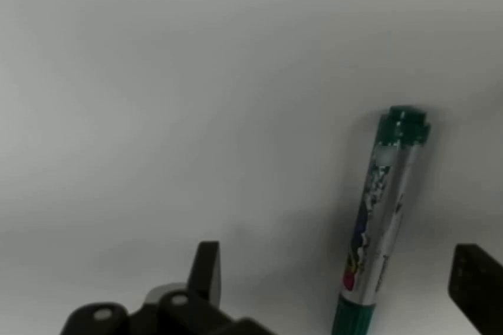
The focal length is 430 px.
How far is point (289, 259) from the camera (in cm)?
20.6
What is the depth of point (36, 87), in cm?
18.1
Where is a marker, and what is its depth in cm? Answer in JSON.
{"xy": [405, 127], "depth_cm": 16.6}
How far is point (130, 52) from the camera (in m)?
0.174
